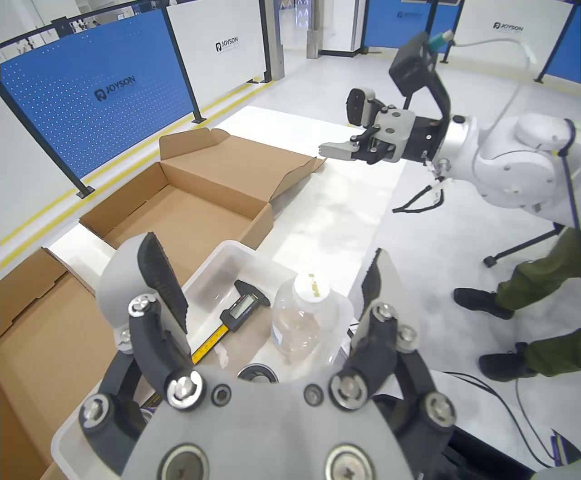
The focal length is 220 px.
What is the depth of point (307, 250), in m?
0.416
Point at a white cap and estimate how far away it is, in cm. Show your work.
Location: (311, 289)
Opposite edges: (304, 310), (316, 273)
Apparent span = √((316 − 304)² + (310 − 273)²) = 39 px
Physical span ≈ 3.1 cm
Distance = focal length × physical span / apparent span = 220 × 3.1 / 39 = 17.5 cm
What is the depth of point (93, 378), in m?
0.299
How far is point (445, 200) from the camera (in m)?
1.458
